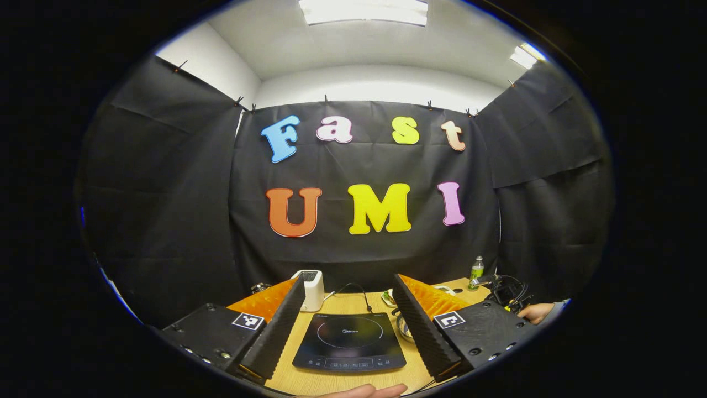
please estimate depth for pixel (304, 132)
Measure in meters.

~0.964 meters

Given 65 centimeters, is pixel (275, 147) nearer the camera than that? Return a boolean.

false

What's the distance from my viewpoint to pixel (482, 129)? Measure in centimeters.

~92.8 centimeters

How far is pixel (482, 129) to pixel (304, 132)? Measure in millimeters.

~1260 millimeters

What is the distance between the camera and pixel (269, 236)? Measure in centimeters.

~86.2 centimeters

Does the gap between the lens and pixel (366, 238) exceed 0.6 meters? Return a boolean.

true

